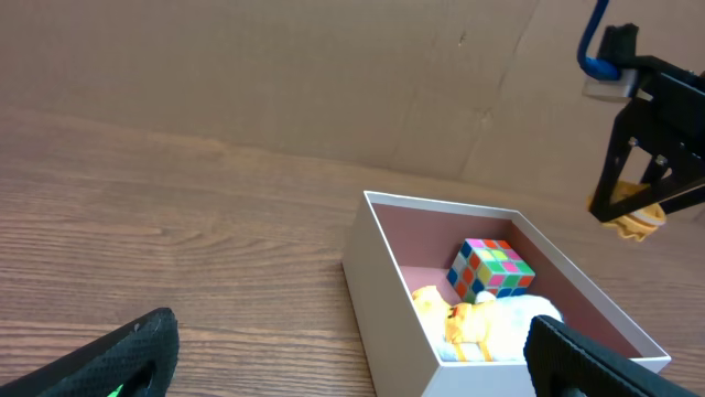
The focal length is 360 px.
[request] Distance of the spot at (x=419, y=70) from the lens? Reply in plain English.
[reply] Estimated at 564 mm.
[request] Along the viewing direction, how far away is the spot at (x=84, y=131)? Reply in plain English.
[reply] Roughly 490 mm.
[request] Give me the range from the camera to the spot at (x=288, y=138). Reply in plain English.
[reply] Depth: 589 mm.
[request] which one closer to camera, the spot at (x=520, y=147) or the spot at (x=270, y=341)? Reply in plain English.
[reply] That's the spot at (x=270, y=341).
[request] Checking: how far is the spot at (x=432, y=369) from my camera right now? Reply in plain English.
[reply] The spot at (x=432, y=369) sits about 200 mm away.
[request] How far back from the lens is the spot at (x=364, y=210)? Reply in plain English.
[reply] Looks like 342 mm.
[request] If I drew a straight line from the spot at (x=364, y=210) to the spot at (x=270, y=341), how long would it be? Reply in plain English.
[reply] Close to 140 mm.
